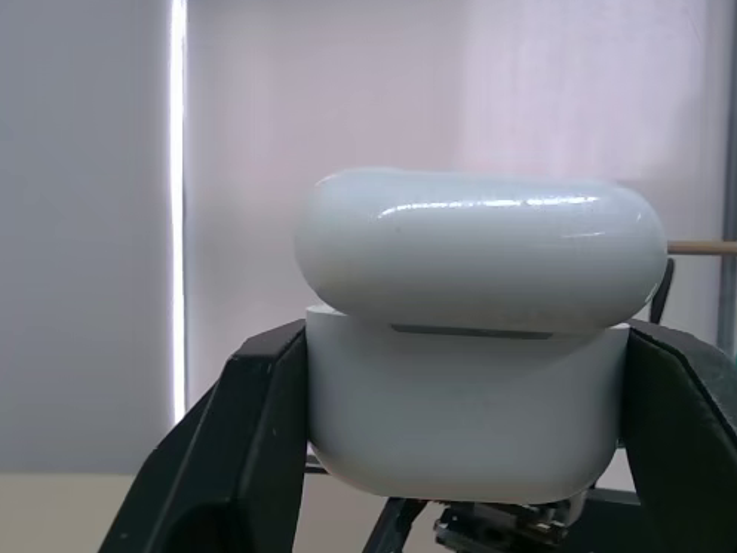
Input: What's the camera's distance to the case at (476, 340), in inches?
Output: 3.4 inches.
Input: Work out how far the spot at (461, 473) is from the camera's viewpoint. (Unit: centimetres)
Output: 8.8 centimetres.
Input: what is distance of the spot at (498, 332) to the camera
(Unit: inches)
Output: 3.4 inches.
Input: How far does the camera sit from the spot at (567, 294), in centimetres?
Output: 7.4 centimetres.
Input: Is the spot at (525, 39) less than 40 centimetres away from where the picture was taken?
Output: No.
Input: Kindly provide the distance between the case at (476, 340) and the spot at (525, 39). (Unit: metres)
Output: 1.011 metres.
